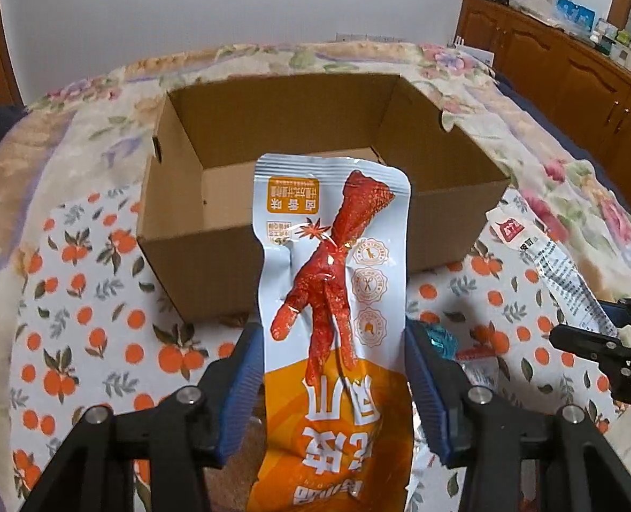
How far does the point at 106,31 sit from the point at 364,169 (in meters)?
1.755

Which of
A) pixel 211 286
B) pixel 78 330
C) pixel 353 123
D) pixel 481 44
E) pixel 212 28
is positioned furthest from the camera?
pixel 481 44

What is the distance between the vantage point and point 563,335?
169 millimetres

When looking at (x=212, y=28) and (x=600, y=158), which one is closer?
(x=600, y=158)

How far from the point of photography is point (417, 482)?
0.680 feet

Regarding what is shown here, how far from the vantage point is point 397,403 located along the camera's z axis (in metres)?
0.116

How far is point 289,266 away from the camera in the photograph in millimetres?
130

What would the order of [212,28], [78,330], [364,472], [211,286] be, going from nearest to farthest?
[364,472] → [211,286] → [78,330] → [212,28]

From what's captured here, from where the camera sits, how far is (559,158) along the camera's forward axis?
0.582 m

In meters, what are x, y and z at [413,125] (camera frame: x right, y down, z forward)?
(0.121, -0.163, 0.375)

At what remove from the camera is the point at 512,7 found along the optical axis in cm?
108.7

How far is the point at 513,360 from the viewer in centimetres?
27.5

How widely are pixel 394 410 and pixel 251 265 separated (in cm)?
15.2

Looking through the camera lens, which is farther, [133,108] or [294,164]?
[133,108]

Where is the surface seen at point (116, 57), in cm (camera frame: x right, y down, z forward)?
(-102.6, -98.0, 120.7)

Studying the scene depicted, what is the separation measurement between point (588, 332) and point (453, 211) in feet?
0.489

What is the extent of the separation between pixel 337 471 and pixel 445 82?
93.3 cm

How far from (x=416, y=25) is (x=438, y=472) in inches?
80.28

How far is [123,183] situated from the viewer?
0.435 meters

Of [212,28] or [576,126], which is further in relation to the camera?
[212,28]

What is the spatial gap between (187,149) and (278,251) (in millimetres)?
301

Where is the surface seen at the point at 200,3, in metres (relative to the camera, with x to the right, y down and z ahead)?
(-0.572, -1.191, 1.152)

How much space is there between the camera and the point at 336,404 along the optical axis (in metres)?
0.115
